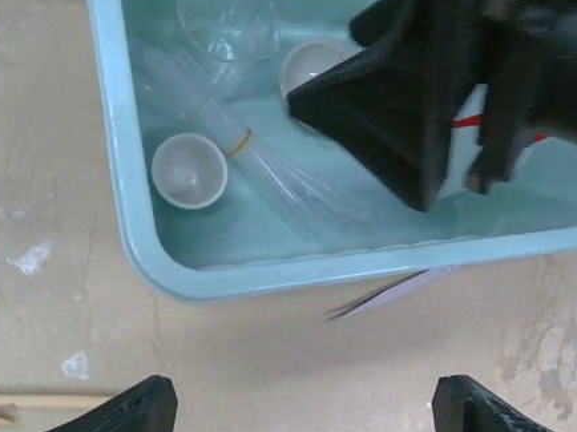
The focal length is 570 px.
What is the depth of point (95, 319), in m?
0.352
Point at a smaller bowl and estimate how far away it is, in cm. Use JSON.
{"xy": [315, 56], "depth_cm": 39.8}
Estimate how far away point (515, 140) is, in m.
0.188
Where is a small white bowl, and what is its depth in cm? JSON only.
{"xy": [190, 165], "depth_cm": 34.5}
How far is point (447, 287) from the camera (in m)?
0.456
